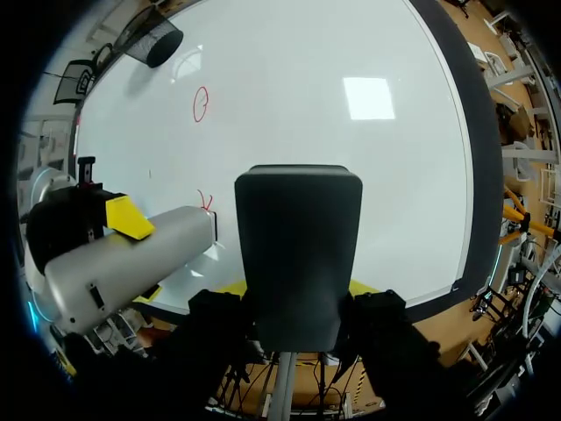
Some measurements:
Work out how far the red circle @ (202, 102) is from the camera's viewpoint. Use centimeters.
17.8 centimeters

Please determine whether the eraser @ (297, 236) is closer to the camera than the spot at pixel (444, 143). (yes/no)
Yes

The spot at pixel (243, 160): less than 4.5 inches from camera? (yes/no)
No

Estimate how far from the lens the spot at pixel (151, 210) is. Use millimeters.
215 millimeters

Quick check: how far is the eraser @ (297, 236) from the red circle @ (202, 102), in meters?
0.211 meters

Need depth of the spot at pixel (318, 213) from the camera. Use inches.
2.8 inches

